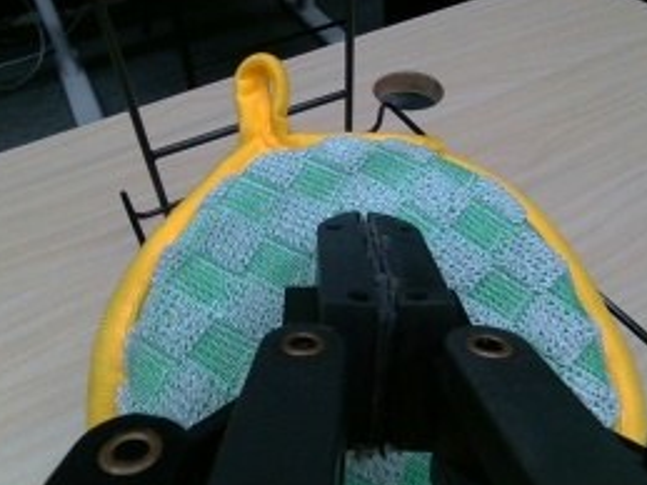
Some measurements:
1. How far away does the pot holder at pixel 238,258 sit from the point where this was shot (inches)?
5.4 in
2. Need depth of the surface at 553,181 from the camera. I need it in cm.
32.1 cm
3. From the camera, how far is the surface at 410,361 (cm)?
8.2 cm
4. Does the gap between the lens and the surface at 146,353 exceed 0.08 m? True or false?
true
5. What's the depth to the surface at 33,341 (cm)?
25.9 cm
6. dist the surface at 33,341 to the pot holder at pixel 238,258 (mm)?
175 mm
